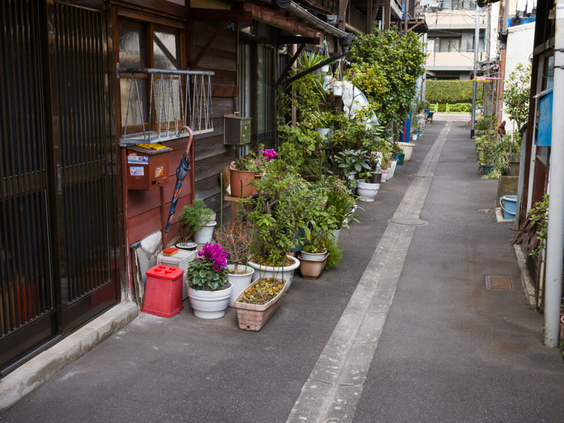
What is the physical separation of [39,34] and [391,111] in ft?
38.4

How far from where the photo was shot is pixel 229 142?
8.80 metres

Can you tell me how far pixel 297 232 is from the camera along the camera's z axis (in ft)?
25.5

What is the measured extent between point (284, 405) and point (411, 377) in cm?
123

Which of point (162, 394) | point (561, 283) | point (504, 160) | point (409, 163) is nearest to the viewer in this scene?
point (162, 394)

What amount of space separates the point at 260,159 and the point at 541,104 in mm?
3869

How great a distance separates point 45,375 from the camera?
16.3 ft

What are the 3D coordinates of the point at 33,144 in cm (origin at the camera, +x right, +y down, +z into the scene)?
(-200, -54, 493)

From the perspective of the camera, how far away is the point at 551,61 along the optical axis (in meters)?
8.16

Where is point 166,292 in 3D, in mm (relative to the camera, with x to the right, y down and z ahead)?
(-1209, 848, 6433)

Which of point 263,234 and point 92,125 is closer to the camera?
point 92,125

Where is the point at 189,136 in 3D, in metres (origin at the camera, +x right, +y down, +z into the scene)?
(-1.06, -0.86, 7.08)

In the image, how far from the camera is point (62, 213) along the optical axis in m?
5.30

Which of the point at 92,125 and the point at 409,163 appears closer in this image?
the point at 92,125

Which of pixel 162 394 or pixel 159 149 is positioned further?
pixel 159 149

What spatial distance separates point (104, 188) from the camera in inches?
234

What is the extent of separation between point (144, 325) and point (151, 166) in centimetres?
162

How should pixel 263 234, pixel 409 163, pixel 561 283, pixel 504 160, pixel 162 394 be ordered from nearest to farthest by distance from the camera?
pixel 162 394
pixel 561 283
pixel 263 234
pixel 504 160
pixel 409 163

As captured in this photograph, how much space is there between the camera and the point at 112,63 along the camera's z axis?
19.4 ft

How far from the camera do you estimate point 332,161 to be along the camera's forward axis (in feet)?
44.1

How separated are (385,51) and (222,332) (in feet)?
37.8

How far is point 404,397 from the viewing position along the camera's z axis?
4983 millimetres

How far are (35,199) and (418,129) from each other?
26.5m
